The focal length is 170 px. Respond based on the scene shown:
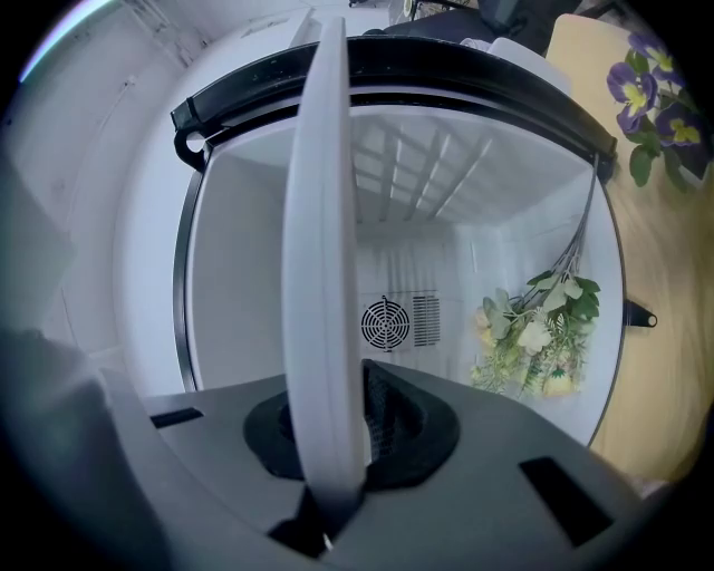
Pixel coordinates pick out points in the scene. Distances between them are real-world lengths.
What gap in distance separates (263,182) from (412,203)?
0.18m

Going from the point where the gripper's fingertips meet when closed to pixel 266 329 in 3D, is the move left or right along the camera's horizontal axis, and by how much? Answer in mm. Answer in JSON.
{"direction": "left", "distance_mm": 87}

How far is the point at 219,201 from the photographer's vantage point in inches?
4.48

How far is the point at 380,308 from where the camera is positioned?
285 mm

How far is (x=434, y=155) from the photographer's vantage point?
0.403ft

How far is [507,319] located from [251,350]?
0.944 ft

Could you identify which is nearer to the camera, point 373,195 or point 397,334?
point 373,195

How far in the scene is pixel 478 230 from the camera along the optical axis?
27.6 cm

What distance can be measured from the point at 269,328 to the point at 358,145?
18.9 cm

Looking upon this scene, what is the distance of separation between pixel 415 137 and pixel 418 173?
0.158ft

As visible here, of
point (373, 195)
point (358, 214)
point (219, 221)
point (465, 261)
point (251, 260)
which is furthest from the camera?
point (465, 261)

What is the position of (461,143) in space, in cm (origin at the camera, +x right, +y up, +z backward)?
(8.6, 11.5, -10.4)

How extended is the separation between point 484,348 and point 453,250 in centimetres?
19.6

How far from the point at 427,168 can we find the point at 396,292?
0.19m

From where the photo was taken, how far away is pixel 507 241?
254 mm

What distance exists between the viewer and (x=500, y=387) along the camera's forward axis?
15.9 centimetres

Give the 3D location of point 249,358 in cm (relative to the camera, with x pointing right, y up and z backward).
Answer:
(-10.4, -7.4, -13.7)

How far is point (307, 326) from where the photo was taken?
56mm

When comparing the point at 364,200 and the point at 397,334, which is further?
the point at 397,334

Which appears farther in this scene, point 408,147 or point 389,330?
point 389,330

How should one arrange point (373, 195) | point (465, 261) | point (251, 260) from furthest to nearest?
point (465, 261)
point (373, 195)
point (251, 260)

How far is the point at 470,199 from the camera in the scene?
0.19 m

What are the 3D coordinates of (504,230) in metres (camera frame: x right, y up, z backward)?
(0.278, 0.097, -0.254)

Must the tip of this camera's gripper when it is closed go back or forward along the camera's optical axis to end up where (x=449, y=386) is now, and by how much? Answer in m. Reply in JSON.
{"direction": "back", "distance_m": 0.037}

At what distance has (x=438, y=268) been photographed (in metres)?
0.28

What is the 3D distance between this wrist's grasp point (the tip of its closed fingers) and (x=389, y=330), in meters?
0.19

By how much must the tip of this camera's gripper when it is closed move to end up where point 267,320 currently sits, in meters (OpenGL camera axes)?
(-0.086, 0.013, -0.051)
